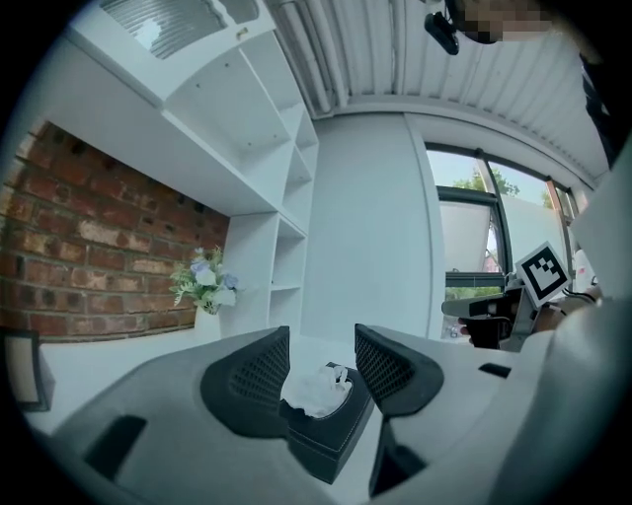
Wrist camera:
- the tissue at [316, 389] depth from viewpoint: 22.5 centimeters
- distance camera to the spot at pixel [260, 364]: 7.1 centimeters
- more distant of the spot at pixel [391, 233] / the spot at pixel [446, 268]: the spot at pixel [446, 268]
